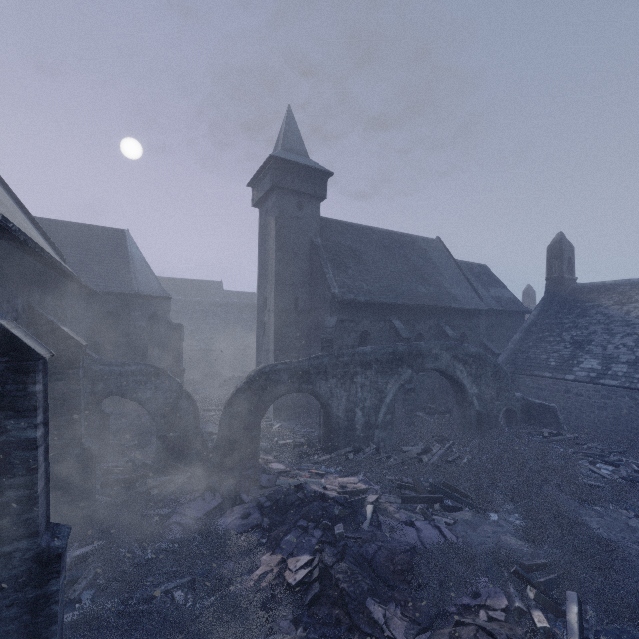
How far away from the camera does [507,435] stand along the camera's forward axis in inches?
647

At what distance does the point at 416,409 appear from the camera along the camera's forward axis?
2050cm

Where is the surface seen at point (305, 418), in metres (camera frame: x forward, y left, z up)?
(18.38, 0.83, -5.71)

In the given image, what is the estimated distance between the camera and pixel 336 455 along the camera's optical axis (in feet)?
41.3

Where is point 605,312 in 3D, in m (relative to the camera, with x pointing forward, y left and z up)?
(20.19, -18.07, 0.47)

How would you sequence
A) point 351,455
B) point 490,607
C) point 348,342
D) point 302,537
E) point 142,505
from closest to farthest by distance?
point 490,607 → point 302,537 → point 142,505 → point 351,455 → point 348,342

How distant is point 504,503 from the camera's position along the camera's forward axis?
9.99m

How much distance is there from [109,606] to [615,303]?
2756cm

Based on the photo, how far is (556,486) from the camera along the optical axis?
36.4 feet

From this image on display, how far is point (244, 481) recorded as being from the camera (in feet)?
33.3

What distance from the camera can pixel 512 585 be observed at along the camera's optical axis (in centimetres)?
650

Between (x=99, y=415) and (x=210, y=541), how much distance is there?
744 cm

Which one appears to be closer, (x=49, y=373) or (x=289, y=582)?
(x=289, y=582)

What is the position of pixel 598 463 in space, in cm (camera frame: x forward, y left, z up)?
(1330, -1162, -601)

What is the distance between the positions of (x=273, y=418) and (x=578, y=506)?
1361 centimetres

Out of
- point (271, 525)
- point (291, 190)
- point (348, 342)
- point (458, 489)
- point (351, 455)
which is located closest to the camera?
point (271, 525)

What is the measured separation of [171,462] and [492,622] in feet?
34.0

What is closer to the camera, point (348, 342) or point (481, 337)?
point (348, 342)

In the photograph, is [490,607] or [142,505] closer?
[490,607]

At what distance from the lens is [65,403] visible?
8172mm

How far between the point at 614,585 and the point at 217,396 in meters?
21.0

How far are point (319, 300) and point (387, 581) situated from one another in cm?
1400

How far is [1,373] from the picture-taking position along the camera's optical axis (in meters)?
4.43
